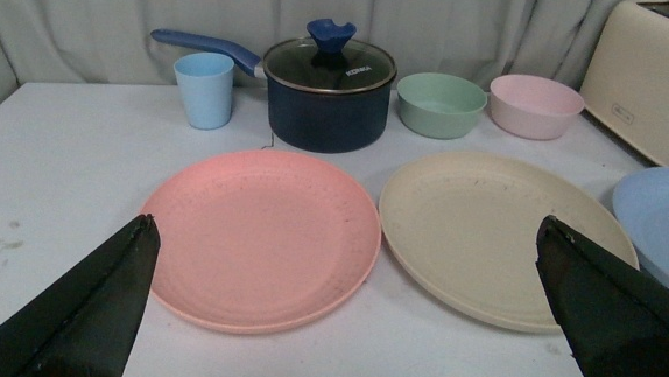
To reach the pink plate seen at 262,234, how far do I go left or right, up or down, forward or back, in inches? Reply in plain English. That's 1.6 inches to the left, 9.9 inches down and 10.2 inches forward.
